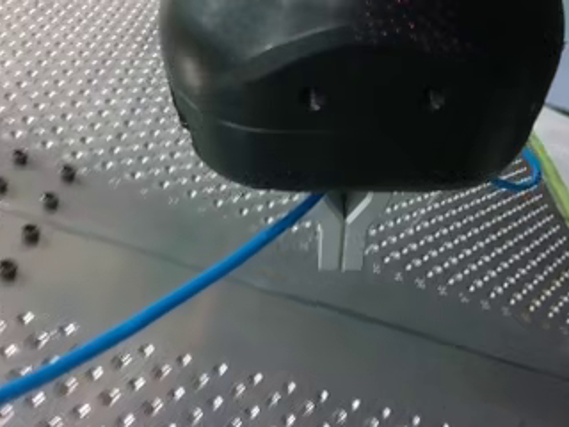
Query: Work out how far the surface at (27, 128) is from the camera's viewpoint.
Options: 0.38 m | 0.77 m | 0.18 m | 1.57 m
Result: 0.38 m
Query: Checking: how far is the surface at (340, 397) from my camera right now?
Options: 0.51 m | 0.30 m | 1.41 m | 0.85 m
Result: 0.30 m
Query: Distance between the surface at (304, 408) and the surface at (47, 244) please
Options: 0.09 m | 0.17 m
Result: 0.17 m
